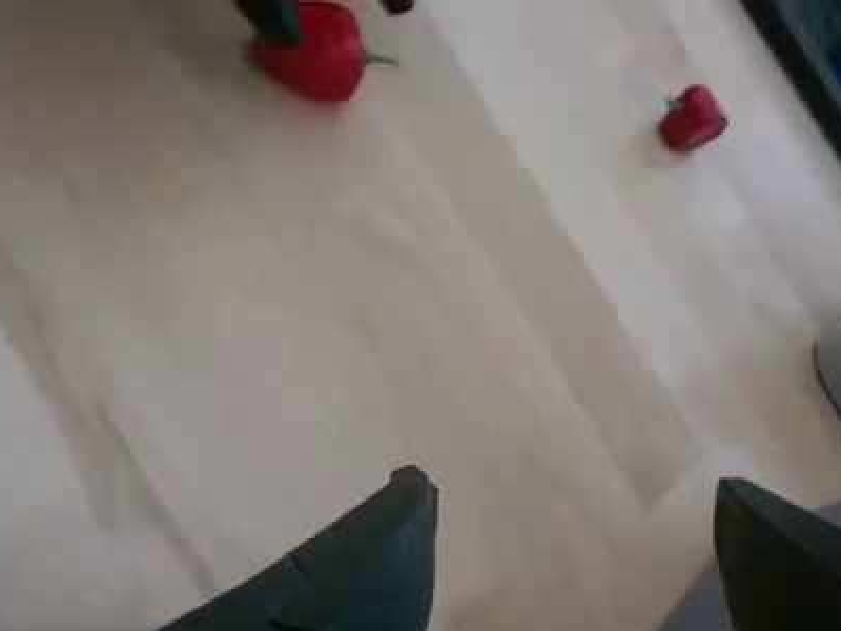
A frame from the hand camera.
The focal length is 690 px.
is the pepper at <692, 125> thinner than 1 cm across -> no
